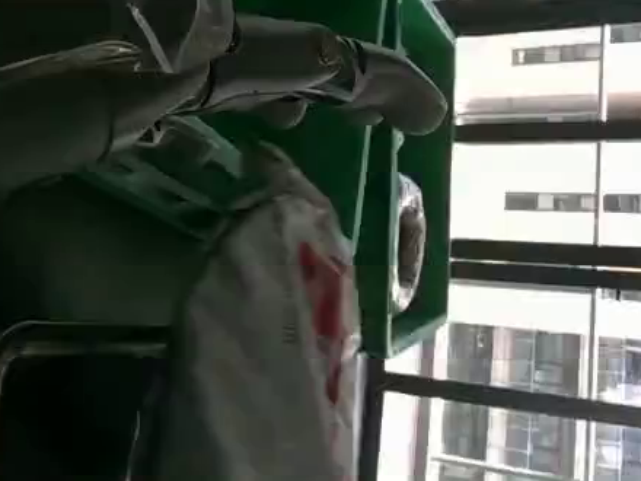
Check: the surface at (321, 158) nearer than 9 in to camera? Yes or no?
no

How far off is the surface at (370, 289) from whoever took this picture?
19.6 in

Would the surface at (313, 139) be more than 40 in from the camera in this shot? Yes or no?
no

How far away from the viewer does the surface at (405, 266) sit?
23.1 in

